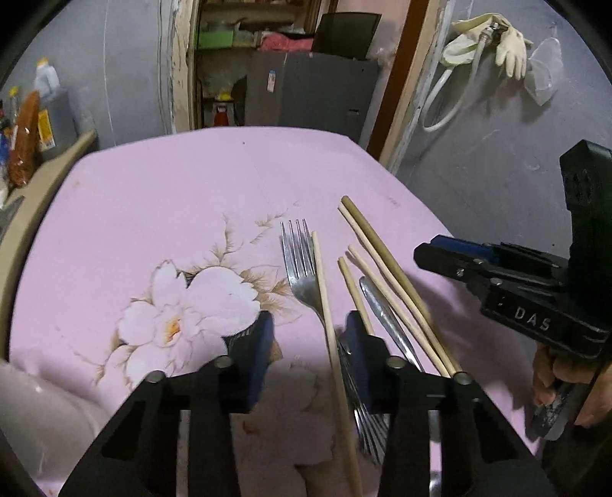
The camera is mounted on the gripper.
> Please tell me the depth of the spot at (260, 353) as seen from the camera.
approximately 0.087 metres
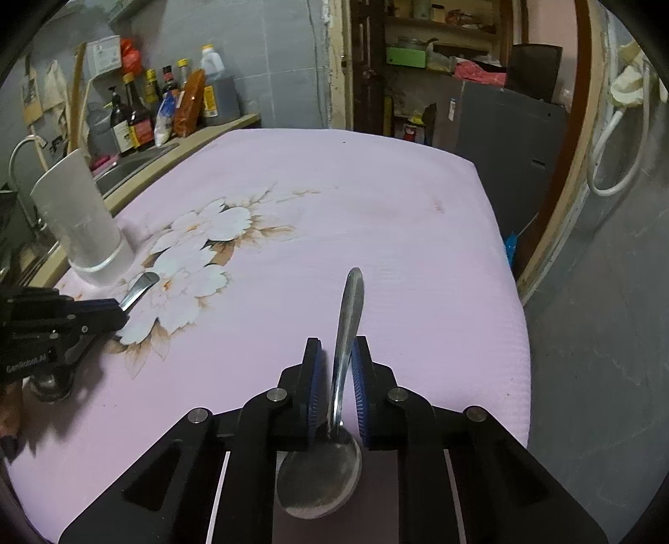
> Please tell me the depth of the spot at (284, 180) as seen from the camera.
approximately 0.272 metres
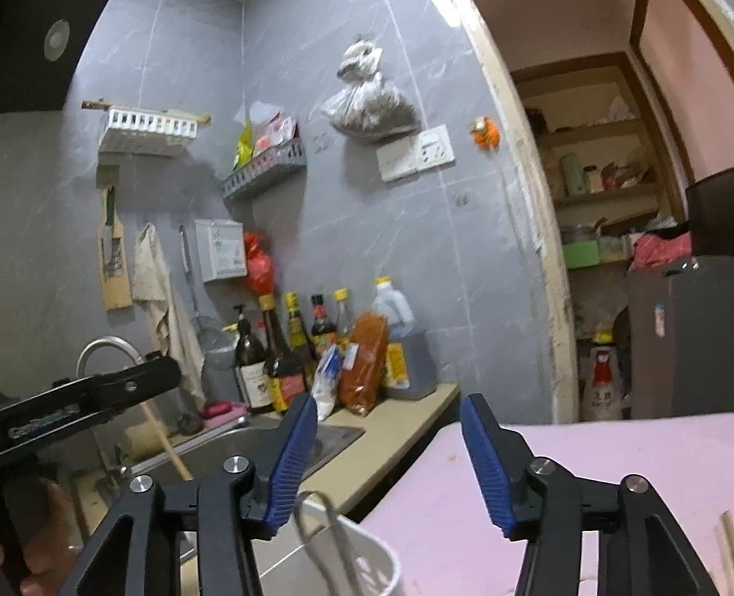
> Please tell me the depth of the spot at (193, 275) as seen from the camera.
approximately 0.788 metres
